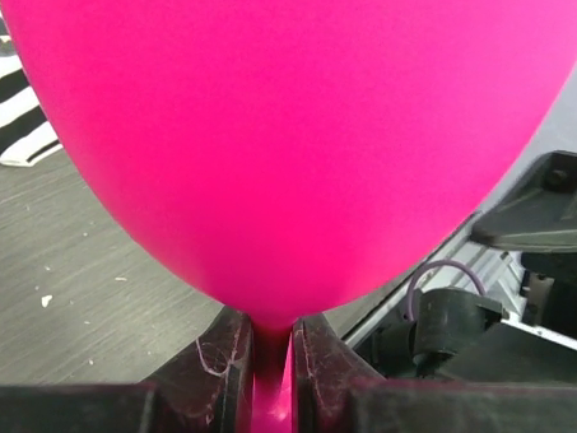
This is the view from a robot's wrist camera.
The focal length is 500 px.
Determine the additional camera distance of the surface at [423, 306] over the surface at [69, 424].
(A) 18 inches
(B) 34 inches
A
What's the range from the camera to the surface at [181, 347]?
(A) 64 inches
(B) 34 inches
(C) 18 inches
C
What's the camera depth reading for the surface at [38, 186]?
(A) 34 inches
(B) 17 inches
B
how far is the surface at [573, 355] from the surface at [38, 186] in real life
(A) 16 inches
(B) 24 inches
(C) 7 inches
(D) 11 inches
A
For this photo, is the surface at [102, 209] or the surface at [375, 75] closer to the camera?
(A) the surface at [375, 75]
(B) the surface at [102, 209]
A
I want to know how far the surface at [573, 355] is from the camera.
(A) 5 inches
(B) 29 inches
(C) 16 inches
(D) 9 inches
D
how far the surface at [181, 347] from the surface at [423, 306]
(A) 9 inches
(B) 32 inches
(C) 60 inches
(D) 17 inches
A
